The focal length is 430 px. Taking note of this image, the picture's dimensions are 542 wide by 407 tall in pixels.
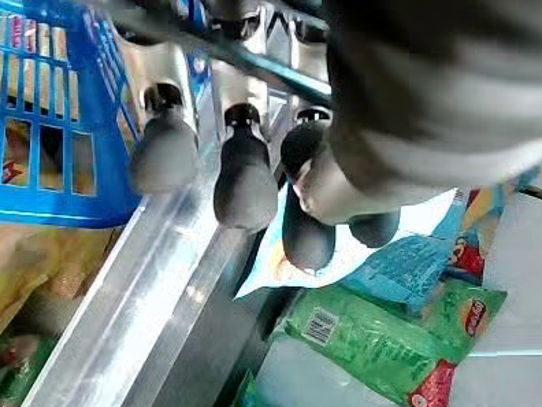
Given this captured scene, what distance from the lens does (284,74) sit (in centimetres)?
11.9

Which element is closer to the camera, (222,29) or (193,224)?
(222,29)

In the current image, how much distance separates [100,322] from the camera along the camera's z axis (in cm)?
17.3

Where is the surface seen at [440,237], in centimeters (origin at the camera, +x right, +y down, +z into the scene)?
(13.3, 2.8, 34.9)

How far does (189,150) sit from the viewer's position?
0.126 meters

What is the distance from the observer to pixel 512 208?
49.6 centimetres

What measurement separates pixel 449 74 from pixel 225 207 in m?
0.073

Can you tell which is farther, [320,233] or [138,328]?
[138,328]

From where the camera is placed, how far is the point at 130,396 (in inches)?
6.94

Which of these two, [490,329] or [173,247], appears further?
[490,329]

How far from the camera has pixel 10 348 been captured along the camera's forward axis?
47.4cm

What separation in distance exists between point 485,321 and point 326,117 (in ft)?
1.155

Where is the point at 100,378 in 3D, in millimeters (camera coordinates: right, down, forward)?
(-72, 74, 172)

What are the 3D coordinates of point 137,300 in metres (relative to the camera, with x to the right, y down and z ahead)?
(-0.058, 0.043, 0.182)

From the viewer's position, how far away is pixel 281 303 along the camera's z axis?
1.313 ft

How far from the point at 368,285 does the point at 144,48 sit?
0.296 metres

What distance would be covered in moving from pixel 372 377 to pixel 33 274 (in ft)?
1.147

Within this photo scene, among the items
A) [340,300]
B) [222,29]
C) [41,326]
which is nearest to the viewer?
[222,29]

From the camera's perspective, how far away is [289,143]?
5.16 inches

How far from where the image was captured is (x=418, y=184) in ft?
0.261

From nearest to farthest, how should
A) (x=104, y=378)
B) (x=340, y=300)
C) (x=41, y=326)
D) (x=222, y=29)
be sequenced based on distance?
1. (x=222, y=29)
2. (x=104, y=378)
3. (x=340, y=300)
4. (x=41, y=326)

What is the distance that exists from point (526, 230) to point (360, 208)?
46.2 centimetres

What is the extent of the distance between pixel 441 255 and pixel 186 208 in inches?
9.66
